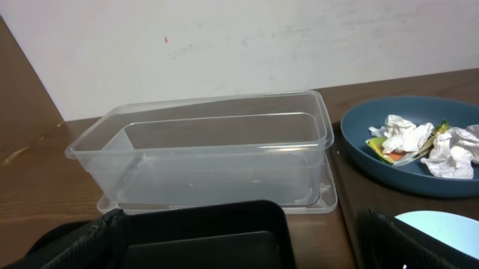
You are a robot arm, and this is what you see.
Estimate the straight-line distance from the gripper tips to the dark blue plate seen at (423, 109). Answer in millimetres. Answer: 413
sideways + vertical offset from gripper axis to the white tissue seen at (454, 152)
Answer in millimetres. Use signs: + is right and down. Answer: [263, 77]
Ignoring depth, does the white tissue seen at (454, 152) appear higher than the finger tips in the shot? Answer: yes
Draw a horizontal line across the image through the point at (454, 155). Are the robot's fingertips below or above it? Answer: below
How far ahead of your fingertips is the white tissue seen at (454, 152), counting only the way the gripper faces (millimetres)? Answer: 187
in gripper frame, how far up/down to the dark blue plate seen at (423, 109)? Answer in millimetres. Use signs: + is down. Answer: 59
